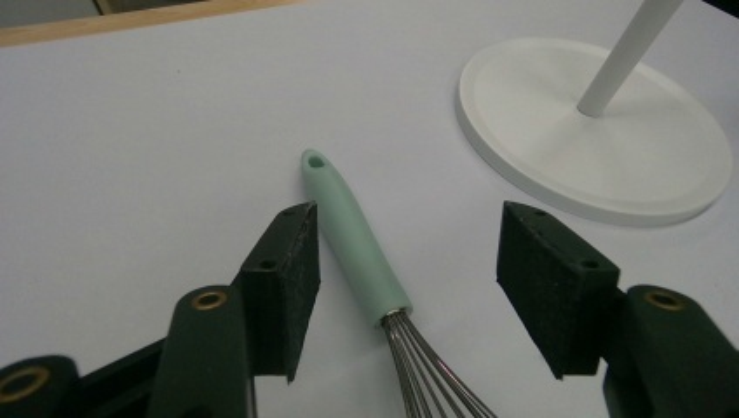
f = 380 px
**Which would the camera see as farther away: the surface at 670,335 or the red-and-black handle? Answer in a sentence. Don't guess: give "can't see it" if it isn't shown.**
can't see it

